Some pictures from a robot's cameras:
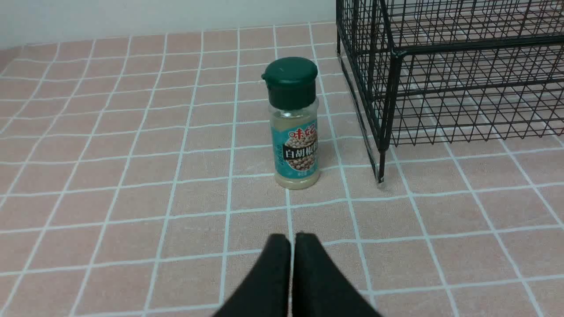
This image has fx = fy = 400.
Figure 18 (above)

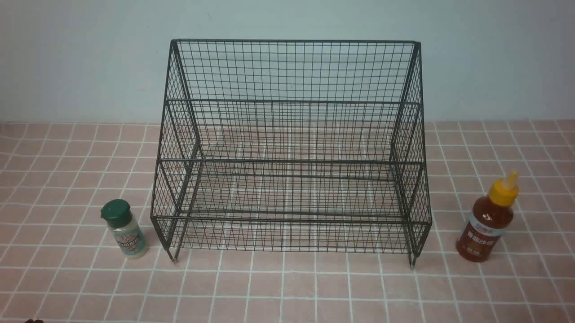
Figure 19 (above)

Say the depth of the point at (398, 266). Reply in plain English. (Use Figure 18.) The depth at the point at (398, 266) is 0.269 metres.
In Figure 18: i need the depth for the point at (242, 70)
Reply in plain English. The camera is separated from the point at (242, 70) by 0.476 metres.
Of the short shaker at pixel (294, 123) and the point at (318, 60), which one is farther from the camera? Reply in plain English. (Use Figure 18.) Of the point at (318, 60) and the short shaker at pixel (294, 123), the one sitting further away is the point at (318, 60).
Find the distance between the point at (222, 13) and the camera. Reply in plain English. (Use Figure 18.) The point at (222, 13) sits 0.542 metres from the camera.
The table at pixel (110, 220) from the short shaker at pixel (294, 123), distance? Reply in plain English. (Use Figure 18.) The 3D distance between the table at pixel (110, 220) and the short shaker at pixel (294, 123) comes to 0.163 metres.
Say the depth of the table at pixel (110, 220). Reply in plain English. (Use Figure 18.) The distance from the camera to the table at pixel (110, 220) is 0.311 metres.
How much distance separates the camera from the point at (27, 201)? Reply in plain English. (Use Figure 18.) Measured from the camera, the point at (27, 201) is 0.331 metres away.
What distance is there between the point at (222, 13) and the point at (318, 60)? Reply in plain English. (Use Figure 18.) The vector from the point at (222, 13) to the point at (318, 60) has a length of 0.156 metres.
